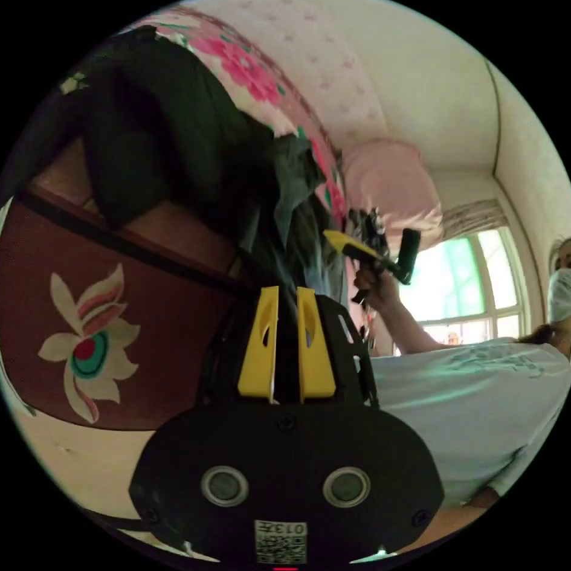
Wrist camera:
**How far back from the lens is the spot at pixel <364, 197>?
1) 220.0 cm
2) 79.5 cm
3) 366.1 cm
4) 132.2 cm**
4

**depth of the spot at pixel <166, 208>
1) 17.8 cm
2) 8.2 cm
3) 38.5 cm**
1

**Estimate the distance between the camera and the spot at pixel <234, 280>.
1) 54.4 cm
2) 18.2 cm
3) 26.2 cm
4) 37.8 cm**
3

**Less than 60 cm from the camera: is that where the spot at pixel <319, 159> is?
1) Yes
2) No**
2

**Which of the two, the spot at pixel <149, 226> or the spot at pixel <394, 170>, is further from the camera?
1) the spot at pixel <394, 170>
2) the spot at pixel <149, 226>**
1

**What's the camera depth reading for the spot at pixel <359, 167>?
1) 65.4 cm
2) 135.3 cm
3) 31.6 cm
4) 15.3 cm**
2

